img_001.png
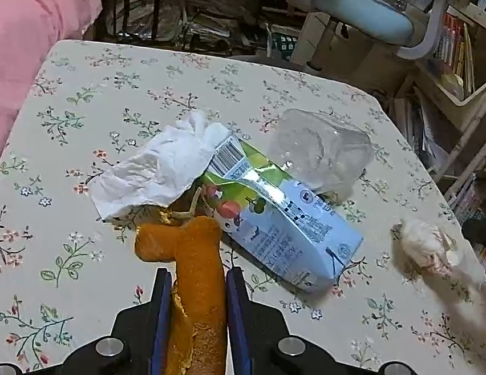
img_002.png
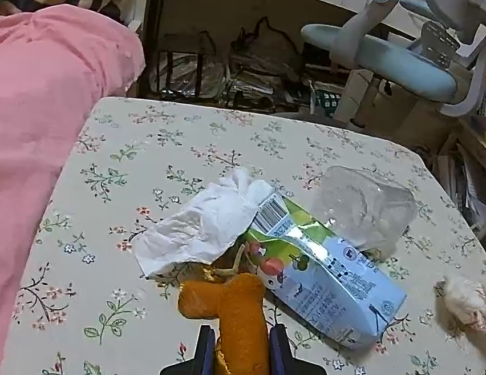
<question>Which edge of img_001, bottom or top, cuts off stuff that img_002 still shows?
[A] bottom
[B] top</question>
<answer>[B]</answer>
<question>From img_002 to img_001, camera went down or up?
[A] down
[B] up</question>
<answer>[A]</answer>
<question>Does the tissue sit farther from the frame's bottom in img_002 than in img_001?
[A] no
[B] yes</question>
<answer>[A]</answer>
